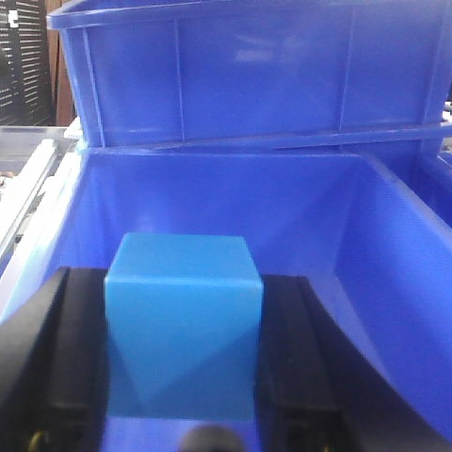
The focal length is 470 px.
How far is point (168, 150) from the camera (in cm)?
57.8
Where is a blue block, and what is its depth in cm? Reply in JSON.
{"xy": [183, 294], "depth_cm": 10.2}
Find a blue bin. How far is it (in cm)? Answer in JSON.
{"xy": [205, 70], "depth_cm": 54.0}
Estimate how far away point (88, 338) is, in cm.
9.3
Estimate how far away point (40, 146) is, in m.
1.01
